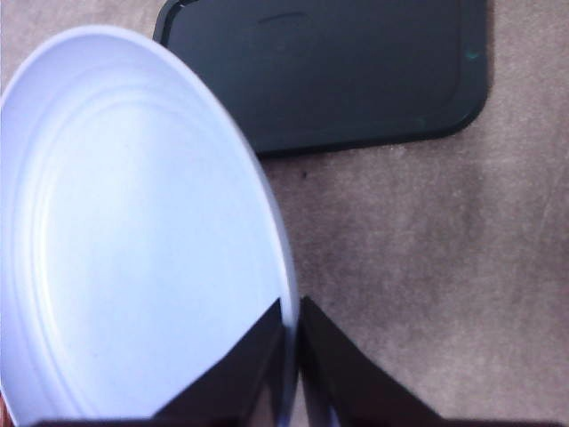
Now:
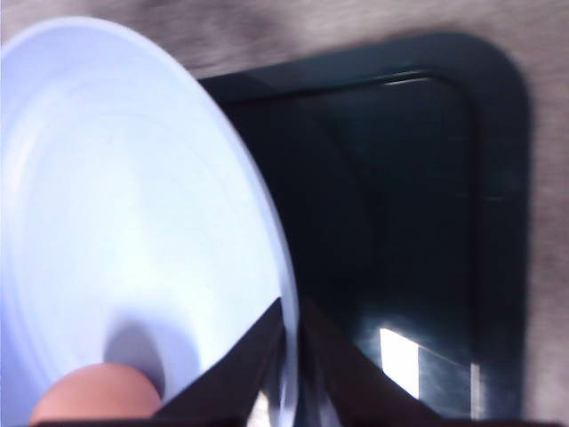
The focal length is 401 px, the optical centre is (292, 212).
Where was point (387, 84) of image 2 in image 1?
out of view
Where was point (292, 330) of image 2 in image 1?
moved
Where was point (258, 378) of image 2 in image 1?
on the gripper
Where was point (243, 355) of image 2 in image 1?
on the gripper
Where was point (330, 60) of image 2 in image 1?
out of view
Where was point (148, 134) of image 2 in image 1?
out of view
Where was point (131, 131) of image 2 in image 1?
out of view
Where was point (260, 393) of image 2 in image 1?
on the gripper
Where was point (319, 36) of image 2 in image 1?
out of view
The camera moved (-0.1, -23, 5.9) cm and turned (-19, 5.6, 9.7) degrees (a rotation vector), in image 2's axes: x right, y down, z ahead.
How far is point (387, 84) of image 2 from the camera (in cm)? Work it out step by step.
In image 1: out of view, so can't triangulate
Estimated depth ≈ 11.8 cm
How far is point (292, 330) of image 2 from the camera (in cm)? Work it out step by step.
In image 1: it moved, so can't triangulate
Estimated depth ≈ 10.8 cm
